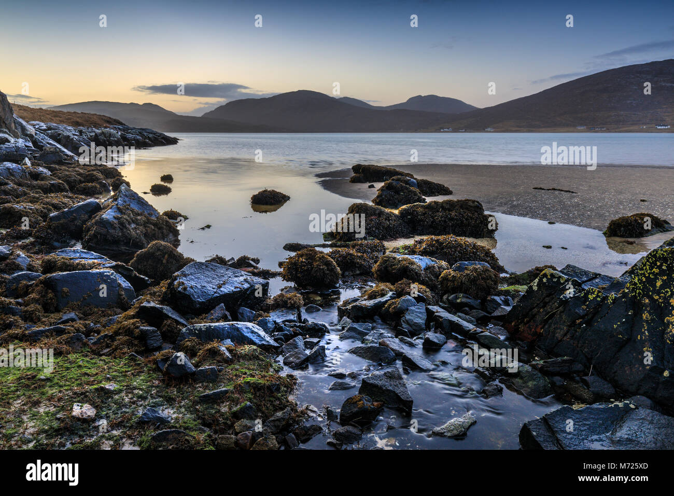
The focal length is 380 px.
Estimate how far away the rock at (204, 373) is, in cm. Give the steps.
Edge pixels: (194, 373), (218, 373)
Actual size ≈ 30.4 cm
Apparent size = 218 - 194 = 24 px
Depth = focal length × actual size / apparent size = 380 × 30.4 / 24 = 481.3 cm
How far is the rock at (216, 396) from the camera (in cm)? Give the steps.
Edge pixels: (198, 400), (231, 390)
Actual size ≈ 41.0 cm
Apparent size = √((231 - 198)² + (400 - 390)²) = 34 px
Depth = focal length × actual size / apparent size = 380 × 41.0 / 34 = 458.2 cm
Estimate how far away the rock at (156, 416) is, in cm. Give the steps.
Edge pixels: (139, 417), (170, 419)
Actual size ≈ 34.0 cm
Apparent size = √((170 - 139)² + (419 - 417)²) = 31 px
Depth = focal length × actual size / apparent size = 380 × 34.0 / 31 = 416.8 cm
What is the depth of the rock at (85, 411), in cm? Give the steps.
Edge pixels: (71, 411), (96, 411)
Actual size ≈ 25.9 cm
Apparent size = 96 - 71 = 25 px
Depth = focal length × actual size / apparent size = 380 × 25.9 / 25 = 393.7 cm
